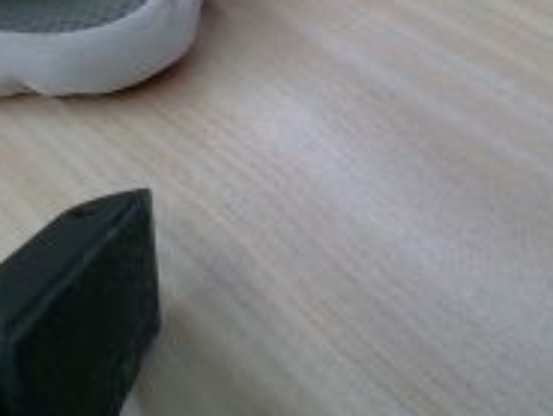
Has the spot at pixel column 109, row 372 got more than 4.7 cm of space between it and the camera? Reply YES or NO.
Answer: YES
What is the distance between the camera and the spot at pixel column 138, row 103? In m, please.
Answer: It's 0.127 m away.
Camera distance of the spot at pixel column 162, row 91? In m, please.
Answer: 0.128 m or so.
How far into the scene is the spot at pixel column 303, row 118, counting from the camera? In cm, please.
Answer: Looks like 12.2 cm.
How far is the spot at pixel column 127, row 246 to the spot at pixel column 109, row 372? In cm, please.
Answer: ~1.4 cm
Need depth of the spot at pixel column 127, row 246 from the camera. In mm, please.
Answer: Approximately 78 mm.
